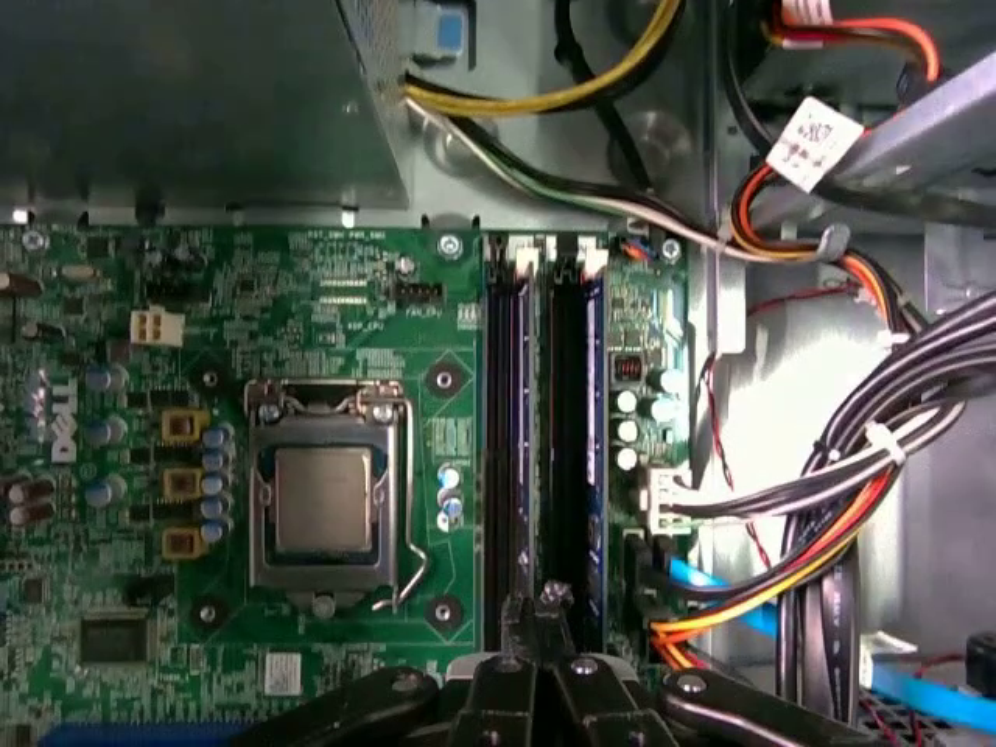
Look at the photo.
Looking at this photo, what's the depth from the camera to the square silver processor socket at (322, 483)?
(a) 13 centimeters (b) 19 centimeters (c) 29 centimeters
(b) 19 centimeters
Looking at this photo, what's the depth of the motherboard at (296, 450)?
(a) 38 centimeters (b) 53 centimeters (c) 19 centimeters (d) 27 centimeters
(c) 19 centimeters
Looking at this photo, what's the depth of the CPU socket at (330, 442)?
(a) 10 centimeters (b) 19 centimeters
(b) 19 centimeters
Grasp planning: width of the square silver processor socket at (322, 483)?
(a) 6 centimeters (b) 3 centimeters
(b) 3 centimeters
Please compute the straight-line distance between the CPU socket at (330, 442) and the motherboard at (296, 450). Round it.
1 centimeter
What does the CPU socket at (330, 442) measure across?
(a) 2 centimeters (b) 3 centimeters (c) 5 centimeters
(c) 5 centimeters
